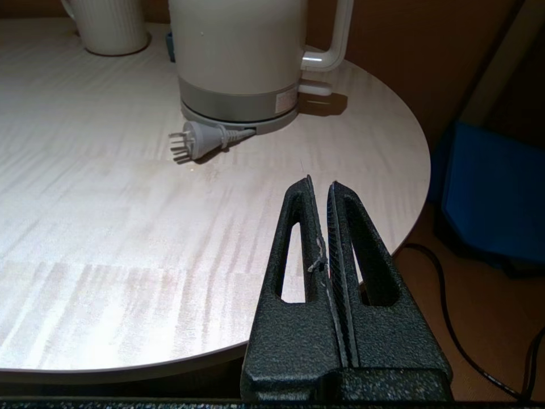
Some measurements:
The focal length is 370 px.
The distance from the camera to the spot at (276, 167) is 36.8 centimeters.
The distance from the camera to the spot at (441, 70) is 71.3 centimeters.
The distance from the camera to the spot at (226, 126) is 40.0 centimeters.
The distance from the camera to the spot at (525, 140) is 75.6 centimeters.
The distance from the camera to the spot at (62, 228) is 30.6 centimeters.
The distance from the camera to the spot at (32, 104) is 44.5 centimeters.
